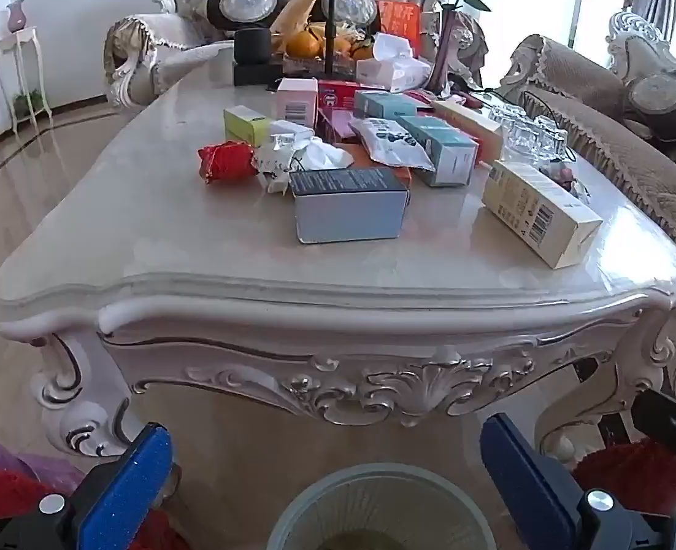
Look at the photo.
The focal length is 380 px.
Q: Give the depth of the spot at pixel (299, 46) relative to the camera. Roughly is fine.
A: Depth: 72 cm.
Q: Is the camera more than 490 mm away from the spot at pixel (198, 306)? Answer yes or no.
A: no
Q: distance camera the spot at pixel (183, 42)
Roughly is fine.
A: It's roughly 151 cm from the lens.
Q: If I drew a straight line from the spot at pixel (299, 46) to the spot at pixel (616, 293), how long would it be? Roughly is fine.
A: Approximately 76 cm.
